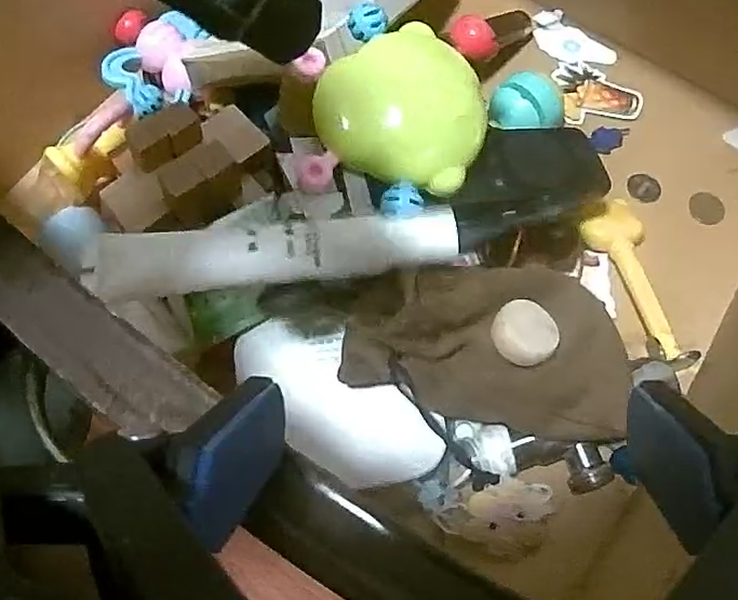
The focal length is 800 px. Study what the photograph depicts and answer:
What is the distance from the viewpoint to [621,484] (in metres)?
0.322

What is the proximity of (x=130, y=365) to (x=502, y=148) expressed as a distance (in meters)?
0.213

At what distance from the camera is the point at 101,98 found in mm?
421

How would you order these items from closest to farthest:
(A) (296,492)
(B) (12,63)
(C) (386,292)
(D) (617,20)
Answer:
(A) (296,492), (C) (386,292), (B) (12,63), (D) (617,20)

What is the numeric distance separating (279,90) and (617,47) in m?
0.216

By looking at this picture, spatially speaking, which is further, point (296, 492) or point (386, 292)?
point (386, 292)

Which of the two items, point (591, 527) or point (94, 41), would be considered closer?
point (591, 527)

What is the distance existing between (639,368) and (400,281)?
11.0 cm

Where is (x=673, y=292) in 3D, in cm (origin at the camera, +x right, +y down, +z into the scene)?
(14.8, -0.2, 37.3)

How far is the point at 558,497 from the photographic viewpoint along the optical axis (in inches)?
12.54

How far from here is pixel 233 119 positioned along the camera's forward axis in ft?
1.153

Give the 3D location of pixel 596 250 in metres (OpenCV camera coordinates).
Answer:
(0.110, -0.023, 0.377)

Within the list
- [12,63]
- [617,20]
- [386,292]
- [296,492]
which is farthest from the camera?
[617,20]

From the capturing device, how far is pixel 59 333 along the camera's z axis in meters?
0.179

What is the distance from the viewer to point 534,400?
0.307 metres

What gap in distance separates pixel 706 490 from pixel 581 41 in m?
0.408

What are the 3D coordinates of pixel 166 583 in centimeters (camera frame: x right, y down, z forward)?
(-1.8, 2.5, 6.7)

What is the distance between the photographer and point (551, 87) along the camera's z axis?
0.396m

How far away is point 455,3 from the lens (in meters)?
0.461

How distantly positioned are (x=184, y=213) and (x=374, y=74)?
0.098 metres

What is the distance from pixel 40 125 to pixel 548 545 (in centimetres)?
32.0

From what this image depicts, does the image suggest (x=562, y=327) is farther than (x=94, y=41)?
No

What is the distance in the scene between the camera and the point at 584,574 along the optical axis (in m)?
0.301
